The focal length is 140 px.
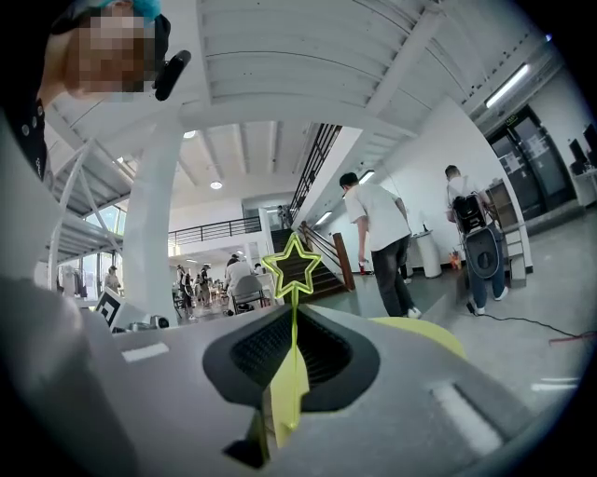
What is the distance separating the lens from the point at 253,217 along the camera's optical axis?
22.991ft

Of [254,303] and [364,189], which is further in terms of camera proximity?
[254,303]

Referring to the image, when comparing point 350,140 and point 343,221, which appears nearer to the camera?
point 350,140

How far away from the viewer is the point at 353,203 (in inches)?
46.31

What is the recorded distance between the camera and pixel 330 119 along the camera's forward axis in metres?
1.39

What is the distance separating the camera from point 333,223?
5404 mm

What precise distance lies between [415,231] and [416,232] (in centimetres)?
2.6

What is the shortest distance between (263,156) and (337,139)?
526.1 centimetres

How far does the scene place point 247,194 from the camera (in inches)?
279.84

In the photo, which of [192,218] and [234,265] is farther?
[192,218]

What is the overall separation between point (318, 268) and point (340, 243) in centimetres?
95.4

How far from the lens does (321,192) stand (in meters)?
3.25

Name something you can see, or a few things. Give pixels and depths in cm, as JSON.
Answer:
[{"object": "thin yellow-green star stick", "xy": [295, 267], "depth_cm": 357.2}]

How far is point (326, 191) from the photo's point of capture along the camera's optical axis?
10.649 ft

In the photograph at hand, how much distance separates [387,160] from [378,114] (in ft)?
4.73

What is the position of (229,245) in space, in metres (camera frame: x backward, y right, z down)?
(-6.279, -3.190, 0.450)

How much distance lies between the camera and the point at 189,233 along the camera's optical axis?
6042 mm

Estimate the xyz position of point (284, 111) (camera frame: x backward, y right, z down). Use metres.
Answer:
(-1.199, -0.141, -1.324)
